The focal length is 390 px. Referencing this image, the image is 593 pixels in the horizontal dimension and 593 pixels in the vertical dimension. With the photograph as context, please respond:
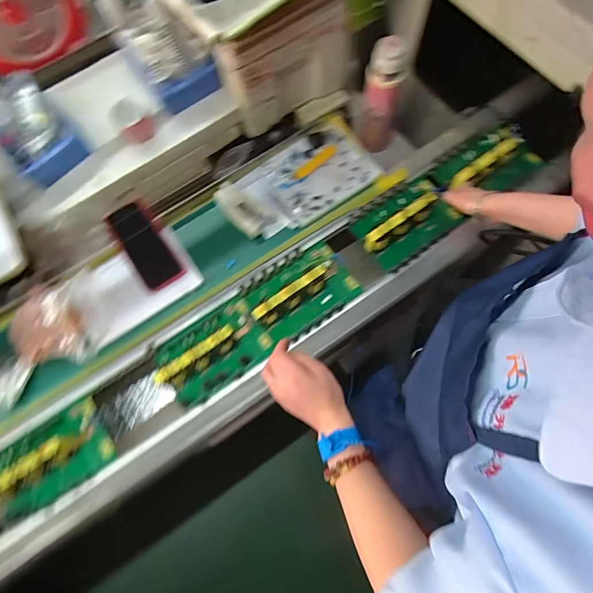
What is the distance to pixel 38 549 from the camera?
1.824 ft

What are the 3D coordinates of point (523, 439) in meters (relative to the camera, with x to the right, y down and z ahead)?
(0.125, 0.079, 0.213)

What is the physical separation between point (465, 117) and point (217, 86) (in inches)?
19.36

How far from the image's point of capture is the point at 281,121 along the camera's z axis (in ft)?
2.813

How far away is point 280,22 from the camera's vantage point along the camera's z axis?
0.639 meters

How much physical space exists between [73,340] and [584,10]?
929mm

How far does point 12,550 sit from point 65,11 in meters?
1.021

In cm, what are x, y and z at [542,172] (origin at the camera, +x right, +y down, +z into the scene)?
(45.6, -22.9, 71.2)

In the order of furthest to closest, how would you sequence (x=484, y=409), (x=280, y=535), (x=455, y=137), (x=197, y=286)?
(x=280, y=535) → (x=455, y=137) → (x=197, y=286) → (x=484, y=409)

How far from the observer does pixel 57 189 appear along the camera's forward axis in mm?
709

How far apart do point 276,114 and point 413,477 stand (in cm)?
72.5

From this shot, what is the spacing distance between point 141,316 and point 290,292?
259 millimetres

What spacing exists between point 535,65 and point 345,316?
0.520 meters

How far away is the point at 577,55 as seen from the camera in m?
0.614

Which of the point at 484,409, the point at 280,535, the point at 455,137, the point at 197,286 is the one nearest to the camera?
the point at 484,409

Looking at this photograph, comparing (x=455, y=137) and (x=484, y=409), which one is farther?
(x=455, y=137)

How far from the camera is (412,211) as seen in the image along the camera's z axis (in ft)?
2.180

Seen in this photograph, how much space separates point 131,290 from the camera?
668 mm

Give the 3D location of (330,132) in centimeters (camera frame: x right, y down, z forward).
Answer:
(6.6, -31.9, 74.9)

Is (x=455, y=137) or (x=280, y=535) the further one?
(x=280, y=535)

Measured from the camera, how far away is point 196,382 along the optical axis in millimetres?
623

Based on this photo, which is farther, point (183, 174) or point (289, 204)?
point (183, 174)

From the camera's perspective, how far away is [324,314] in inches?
25.55
